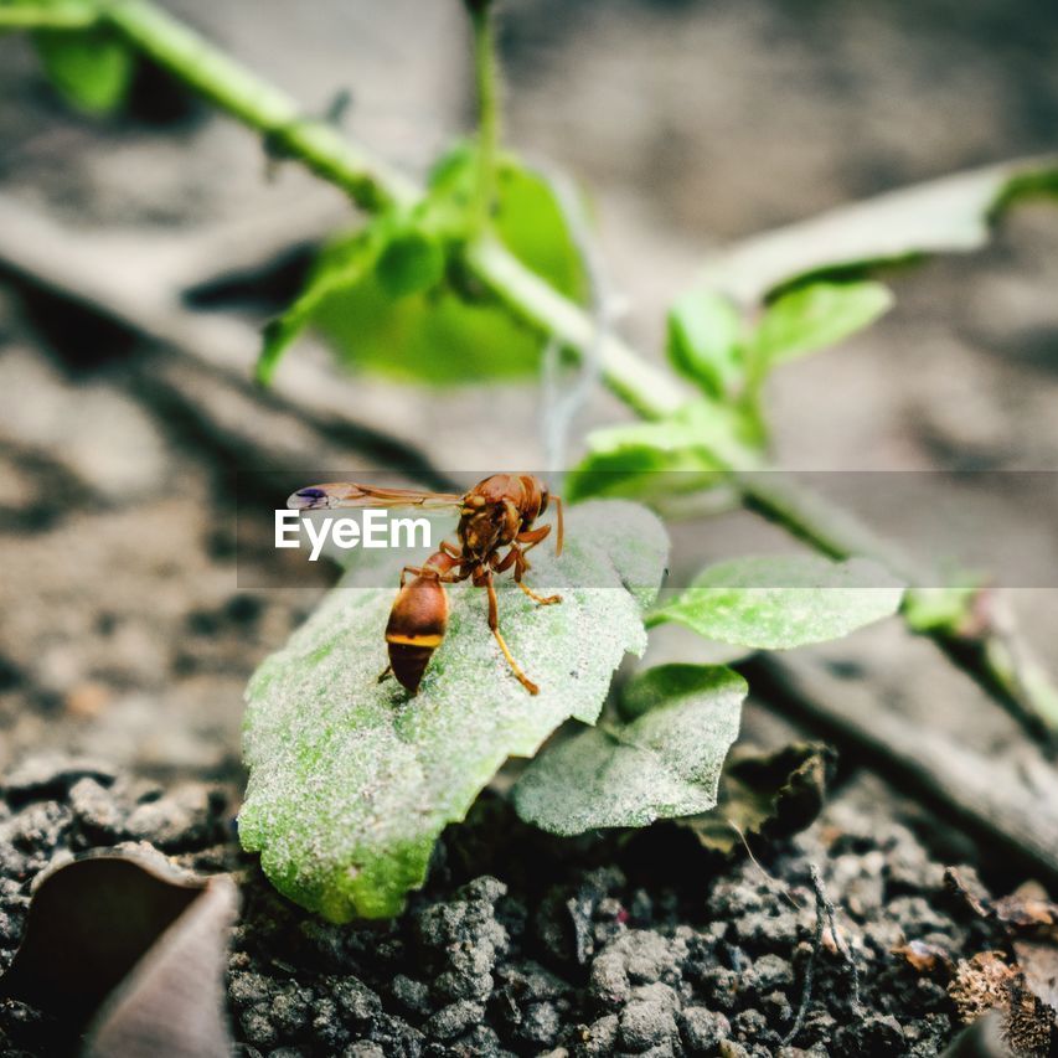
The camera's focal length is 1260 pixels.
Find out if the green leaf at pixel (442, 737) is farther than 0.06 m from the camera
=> Yes.
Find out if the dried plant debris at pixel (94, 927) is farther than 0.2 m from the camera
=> No.
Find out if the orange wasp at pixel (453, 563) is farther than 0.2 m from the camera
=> No.
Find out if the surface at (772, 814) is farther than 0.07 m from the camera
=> Yes.
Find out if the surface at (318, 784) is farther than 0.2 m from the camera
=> No.
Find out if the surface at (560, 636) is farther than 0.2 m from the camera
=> No.
